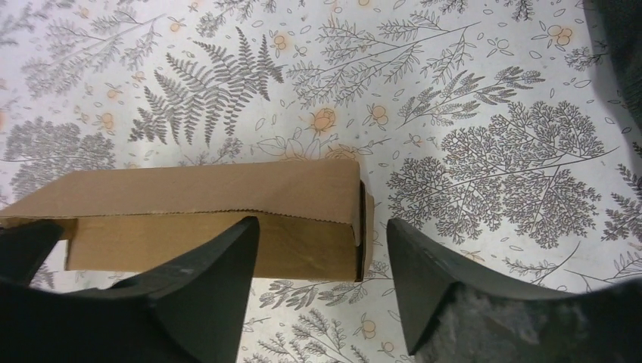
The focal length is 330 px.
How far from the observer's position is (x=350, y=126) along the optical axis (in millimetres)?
265

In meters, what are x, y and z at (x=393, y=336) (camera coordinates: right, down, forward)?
(0.052, 0.113, 0.243)

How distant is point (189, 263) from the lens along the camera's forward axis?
91 millimetres

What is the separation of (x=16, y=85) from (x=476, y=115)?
446 mm

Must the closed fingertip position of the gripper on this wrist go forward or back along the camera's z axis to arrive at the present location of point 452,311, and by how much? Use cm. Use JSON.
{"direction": "back", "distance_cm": 7.5}

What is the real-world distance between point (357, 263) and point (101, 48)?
13.14 inches

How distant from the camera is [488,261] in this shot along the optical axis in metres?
0.236

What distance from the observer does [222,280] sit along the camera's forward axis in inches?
3.87

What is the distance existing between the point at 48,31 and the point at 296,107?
11.17 inches

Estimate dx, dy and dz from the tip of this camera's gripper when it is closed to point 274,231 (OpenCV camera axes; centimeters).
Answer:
(-2.5, 0.6, 2.4)

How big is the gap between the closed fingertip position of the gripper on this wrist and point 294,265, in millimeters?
34

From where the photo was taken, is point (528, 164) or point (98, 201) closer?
point (98, 201)

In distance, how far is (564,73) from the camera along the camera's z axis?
0.238m

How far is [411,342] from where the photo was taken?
0.109 m

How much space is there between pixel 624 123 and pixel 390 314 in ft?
0.706

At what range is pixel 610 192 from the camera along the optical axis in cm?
22.5

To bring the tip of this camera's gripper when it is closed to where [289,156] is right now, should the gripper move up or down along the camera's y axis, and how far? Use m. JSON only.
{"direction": "up", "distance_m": 0.042}

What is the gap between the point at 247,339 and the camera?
26.4 centimetres

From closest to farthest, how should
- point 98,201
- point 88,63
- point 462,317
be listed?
point 462,317, point 98,201, point 88,63

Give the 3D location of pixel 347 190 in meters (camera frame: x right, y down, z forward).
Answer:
(0.010, 0.003, 0.146)

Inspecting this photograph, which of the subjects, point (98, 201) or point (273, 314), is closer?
point (98, 201)

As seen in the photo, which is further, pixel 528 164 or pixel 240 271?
pixel 528 164

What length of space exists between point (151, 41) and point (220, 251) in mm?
293

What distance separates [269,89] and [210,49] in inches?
2.84

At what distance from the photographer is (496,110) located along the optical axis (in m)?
0.245

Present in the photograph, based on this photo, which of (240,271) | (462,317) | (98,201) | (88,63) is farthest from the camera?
(88,63)

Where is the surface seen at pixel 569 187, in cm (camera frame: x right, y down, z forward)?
(17.5, 0.2, 23.1)
